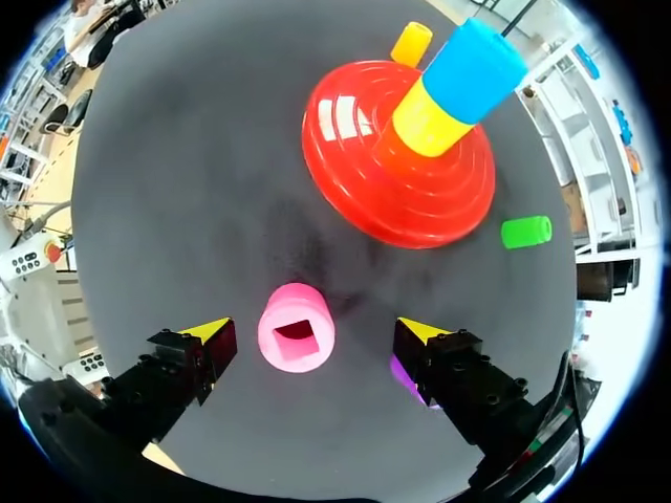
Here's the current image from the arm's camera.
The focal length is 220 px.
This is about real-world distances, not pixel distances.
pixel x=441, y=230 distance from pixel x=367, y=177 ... 6.1cm.
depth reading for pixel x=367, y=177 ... 12.8cm.
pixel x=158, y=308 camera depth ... 13.1cm.
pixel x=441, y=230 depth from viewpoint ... 13.3cm.
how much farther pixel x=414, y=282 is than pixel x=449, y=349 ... 8.9cm.
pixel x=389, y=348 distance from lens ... 14.7cm.
